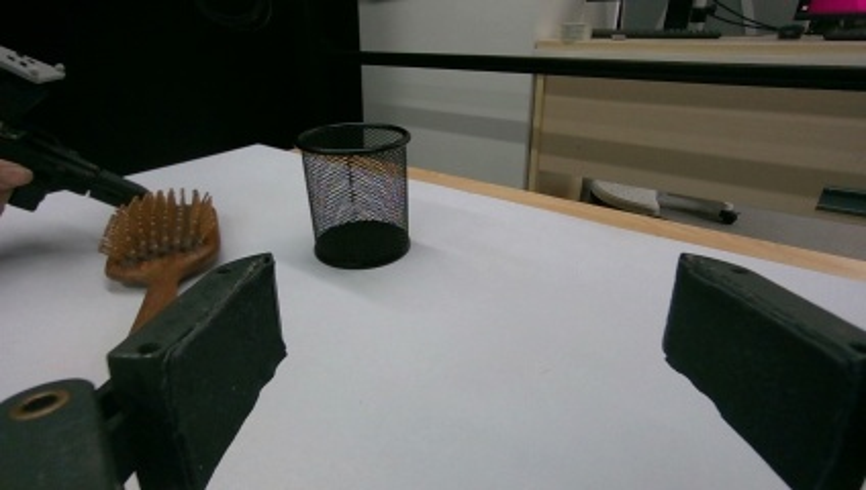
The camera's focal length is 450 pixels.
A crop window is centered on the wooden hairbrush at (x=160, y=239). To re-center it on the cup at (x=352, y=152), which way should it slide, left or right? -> right
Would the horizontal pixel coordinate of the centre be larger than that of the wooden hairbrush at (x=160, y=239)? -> yes
